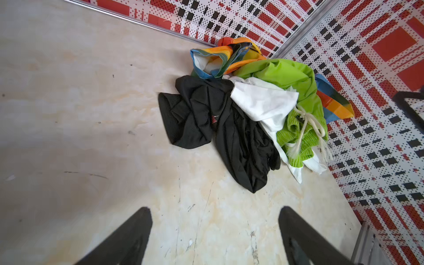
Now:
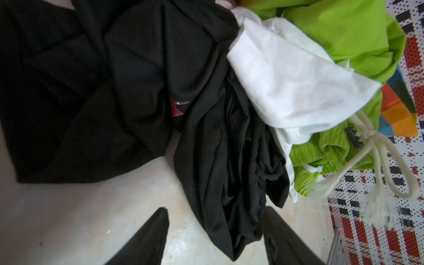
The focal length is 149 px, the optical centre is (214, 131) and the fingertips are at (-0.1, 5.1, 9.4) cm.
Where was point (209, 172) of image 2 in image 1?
[231, 145]
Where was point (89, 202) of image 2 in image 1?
[188, 156]
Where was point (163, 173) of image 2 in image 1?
[211, 150]
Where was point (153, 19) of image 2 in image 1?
[204, 91]
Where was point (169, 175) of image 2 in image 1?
[214, 151]
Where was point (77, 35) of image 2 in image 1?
[180, 100]
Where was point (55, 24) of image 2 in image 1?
[174, 99]
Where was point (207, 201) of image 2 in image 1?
[232, 158]
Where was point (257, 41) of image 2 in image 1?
[241, 89]
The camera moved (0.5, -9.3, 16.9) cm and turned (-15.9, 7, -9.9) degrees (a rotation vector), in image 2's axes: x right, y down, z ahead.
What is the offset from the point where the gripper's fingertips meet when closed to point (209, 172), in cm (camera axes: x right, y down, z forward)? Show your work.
In image 1: (231, 145)
Lens distortion: small
Corrected for the turn = (231, 145) rotated by (15.9, -7, 9.9) degrees = (214, 105)
Disparity in y = 105 − 172 = -67 px
Pixels from centre = 105 − 131 = -26 px
Depth = (focal length × move down − pixels from centre × move ahead) / disparity = (149 × (-9.3) − (-26) × 16.9) / (-67) = (-1385.7 − (-439.4)) / (-67) = -946.3 / (-67) = 14.1 cm
Right of the camera ≈ -0.5 cm
Down from the camera ≈ 3.7 cm
Offset = (right, down, depth) − fingertips = (-0.5, 3.7, 14.1) − (-0.1, 5.1, 9.4) = (-0.4, -1.4, 4.7) cm
If I closed now, would that point be between the fingertips? no
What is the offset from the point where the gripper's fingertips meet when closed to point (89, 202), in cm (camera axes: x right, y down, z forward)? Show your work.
In image 1: (188, 156)
Lens distortion: small
Corrected for the turn = (188, 156) rotated by (15.9, -7, 9.9) degrees = (168, 108)
Disparity in y = 108 − 202 = -94 px
Pixels from centre = 108 − 131 = -23 px
Depth = (focal length × move down − pixels from centre × move ahead) / disparity = (149 × (-9.3) − (-23) × 16.9) / (-94) = (-1385.7 − (-388.7)) / (-94) = -997 / (-94) = 10.6 cm
Right of the camera ≈ -8.9 cm
Down from the camera ≈ 4.8 cm
Offset = (right, down, depth) − fingertips = (-8.9, 4.8, 10.6) − (-0.1, 5.1, 9.4) = (-8.8, -0.3, 1.2) cm
If I closed now, would that point be between the fingertips? no
